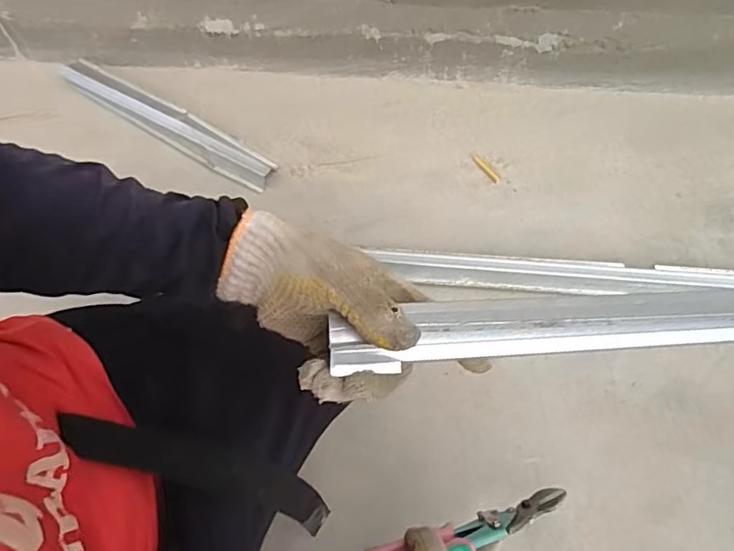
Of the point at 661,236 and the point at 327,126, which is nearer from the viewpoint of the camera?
the point at 661,236

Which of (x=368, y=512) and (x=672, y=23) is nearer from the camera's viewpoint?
(x=368, y=512)

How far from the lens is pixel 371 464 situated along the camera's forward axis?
709mm

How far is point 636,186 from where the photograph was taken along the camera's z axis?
0.838 meters

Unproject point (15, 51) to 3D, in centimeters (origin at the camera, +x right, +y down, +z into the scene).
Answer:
(-57.7, -37.2, 95.4)

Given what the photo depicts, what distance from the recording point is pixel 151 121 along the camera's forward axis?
0.881 m

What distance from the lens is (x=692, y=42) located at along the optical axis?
836mm

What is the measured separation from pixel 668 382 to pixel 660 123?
0.445m

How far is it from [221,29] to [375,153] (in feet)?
1.019

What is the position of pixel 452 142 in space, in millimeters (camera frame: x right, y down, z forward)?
(142, -218, 883)

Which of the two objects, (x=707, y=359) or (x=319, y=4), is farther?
(x=319, y=4)

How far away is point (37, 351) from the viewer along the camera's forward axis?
17.89 inches

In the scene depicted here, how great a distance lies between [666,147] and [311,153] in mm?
584

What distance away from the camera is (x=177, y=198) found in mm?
366

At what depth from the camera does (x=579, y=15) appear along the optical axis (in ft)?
2.708

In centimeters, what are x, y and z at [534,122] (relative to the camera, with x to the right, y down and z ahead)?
(28.3, -25.7, 89.4)

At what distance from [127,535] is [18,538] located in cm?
17.3

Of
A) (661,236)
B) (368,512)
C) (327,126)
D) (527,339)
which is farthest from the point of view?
(327,126)

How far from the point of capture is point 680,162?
85.1 cm

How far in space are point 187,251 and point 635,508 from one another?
2.048ft

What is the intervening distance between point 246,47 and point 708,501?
3.082ft

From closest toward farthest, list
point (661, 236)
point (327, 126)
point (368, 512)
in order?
1. point (368, 512)
2. point (661, 236)
3. point (327, 126)

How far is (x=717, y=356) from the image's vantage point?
727 millimetres
